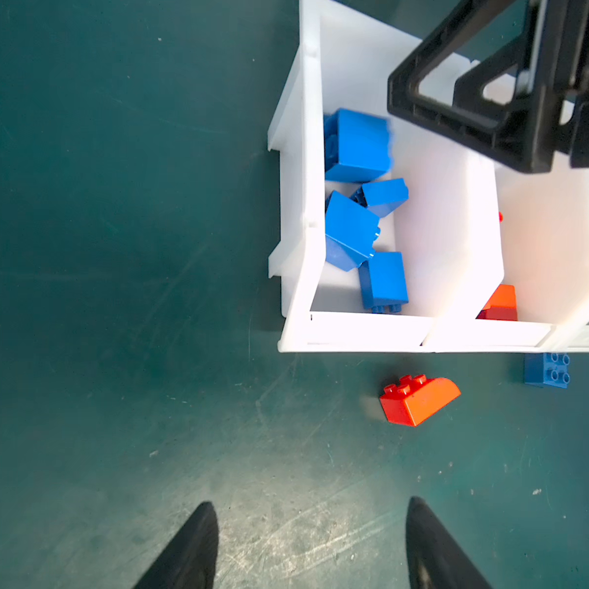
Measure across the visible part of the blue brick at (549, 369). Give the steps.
Physical size ≈ 3.9 cm
Edge pixels: (524, 368), (568, 370)
Size in the image = √((568 - 524)² + (370 - 368)²) = 44 px
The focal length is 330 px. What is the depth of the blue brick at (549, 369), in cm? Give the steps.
Depth = focal length × physical size / size in the image = 330 × 3.9 / 44 = 29.2 cm
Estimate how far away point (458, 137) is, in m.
0.127
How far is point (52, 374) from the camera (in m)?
0.180
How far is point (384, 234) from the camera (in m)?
0.269
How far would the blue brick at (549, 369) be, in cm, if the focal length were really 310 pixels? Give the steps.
Depth = focal length × physical size / size in the image = 310 × 3.9 / 44 = 27.5 cm
